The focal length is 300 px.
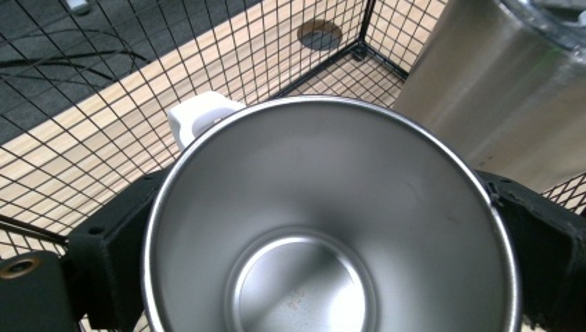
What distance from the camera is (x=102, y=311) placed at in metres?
0.062

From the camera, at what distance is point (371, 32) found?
325mm

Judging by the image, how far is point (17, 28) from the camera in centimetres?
117.3

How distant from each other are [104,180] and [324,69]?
222 mm

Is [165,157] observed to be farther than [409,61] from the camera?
No

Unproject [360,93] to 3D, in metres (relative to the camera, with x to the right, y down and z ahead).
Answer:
(0.064, -0.070, 0.288)

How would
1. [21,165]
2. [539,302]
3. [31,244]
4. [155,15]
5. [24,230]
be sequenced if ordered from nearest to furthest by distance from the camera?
[539,302]
[24,230]
[31,244]
[21,165]
[155,15]

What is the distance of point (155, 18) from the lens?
1213 mm

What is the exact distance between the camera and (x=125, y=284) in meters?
0.063

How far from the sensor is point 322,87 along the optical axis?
291 millimetres

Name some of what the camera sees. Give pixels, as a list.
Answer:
- empty mug (325, 228)
- white handle (201, 116)

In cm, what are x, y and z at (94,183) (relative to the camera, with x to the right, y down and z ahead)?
(-14.8, 1.3, 22.2)

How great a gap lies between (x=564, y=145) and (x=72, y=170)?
317 millimetres

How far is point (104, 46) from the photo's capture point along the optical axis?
1153 mm

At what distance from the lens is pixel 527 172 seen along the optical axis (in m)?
0.125

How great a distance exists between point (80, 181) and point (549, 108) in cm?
30.1

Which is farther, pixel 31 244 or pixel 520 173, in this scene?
pixel 31 244
